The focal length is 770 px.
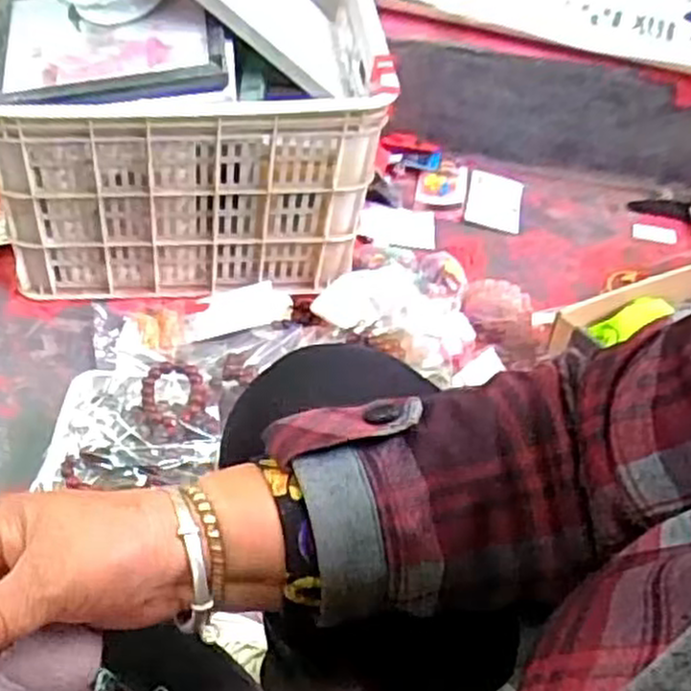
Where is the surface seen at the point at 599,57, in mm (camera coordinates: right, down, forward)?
(357, -416, 1330)

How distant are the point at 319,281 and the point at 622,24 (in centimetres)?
63.6

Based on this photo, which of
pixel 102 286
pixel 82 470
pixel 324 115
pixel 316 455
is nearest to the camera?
pixel 316 455

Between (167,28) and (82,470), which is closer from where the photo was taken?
(82,470)

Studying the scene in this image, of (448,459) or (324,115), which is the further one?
(324,115)

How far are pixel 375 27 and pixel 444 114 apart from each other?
175 mm

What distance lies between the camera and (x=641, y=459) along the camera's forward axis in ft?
1.036

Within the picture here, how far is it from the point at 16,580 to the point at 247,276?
0.880m

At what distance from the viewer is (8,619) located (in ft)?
0.835

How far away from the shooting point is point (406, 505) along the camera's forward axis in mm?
333

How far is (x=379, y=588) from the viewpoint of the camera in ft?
1.066

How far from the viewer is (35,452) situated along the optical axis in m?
0.898

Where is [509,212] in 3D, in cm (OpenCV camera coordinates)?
(24.7, -20.2, 137.6)

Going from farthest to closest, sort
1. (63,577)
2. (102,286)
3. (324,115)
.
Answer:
(102,286), (324,115), (63,577)

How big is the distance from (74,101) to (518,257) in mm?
706

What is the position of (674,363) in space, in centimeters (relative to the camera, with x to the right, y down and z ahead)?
(11.6, 1.1, 31.6)

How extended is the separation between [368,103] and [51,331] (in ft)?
1.670

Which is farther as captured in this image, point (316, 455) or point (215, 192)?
point (215, 192)

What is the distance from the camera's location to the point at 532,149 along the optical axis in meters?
1.384

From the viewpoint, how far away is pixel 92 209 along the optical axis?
0.990 meters

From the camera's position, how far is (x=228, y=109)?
2.997 feet

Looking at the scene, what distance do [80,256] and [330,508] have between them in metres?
0.839

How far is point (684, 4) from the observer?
56.61 inches
